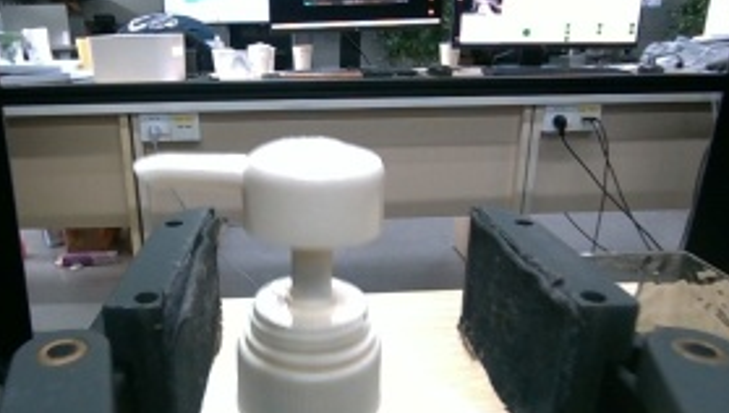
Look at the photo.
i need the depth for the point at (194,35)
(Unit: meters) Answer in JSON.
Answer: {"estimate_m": 1.86}
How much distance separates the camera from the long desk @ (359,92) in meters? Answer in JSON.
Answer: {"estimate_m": 1.20}
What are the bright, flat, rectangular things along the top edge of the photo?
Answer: They are computer monitors.
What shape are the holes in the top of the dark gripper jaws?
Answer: The holes are round.
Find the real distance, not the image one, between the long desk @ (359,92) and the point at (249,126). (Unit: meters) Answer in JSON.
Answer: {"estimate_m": 0.60}
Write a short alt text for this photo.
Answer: A white pump bottle stands between two dark gripper jaws in an office.
